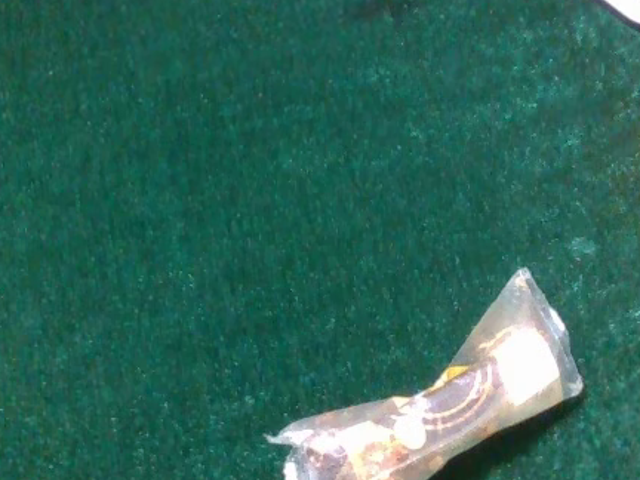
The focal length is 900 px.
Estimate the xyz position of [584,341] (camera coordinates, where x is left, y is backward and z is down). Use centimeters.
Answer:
(-11.6, -40.8, 4.5)

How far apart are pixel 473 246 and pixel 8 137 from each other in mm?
236

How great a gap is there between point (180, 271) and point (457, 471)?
0.15m

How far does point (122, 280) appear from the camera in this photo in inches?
16.08

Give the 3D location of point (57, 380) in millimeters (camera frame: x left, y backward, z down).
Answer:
(112, -383, 60)

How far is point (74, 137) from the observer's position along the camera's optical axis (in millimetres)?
449

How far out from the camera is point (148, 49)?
48.1 cm

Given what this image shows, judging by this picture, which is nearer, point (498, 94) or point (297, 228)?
point (297, 228)

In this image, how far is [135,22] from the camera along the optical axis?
49.1 centimetres

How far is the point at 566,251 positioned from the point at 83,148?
0.24 metres

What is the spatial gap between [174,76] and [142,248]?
106 mm

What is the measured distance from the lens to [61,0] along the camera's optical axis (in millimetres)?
496

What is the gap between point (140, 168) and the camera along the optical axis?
44.1cm

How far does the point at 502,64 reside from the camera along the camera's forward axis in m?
0.49

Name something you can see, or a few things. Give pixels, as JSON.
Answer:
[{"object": "clear-wrapped brown snack bar", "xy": [433, 417]}]

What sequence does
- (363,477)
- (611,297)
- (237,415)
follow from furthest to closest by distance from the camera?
1. (611,297)
2. (237,415)
3. (363,477)

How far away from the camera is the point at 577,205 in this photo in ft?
1.46

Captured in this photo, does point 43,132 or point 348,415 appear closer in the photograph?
point 348,415
